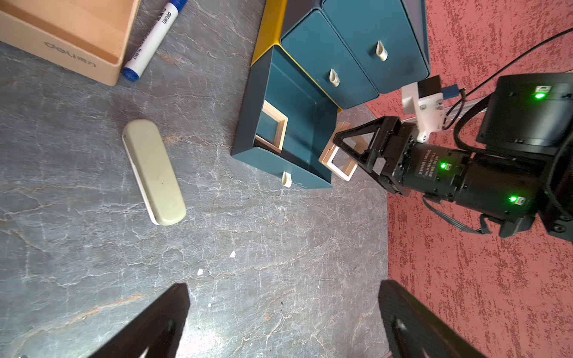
what correction lines the end effector up with the teal drawer at (311, 42)? horizontal and vertical
Shift 0.039 m right and 0.119 m up.
Forward distance along the approach axis, fingertips to the teal drawer at (311, 42)?
0.274 m from the fingertips.
